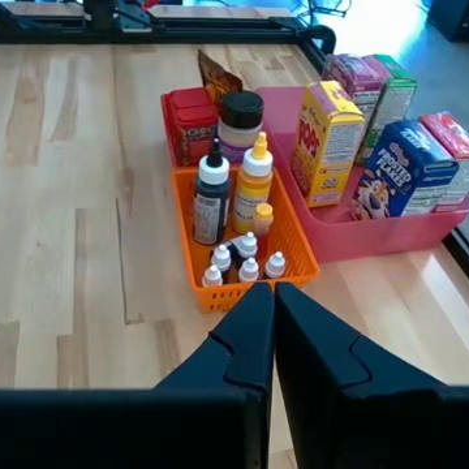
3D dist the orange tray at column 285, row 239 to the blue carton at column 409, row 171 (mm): 132
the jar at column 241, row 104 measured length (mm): 74
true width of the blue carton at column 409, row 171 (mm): 82
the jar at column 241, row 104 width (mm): 42
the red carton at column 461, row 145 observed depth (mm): 402
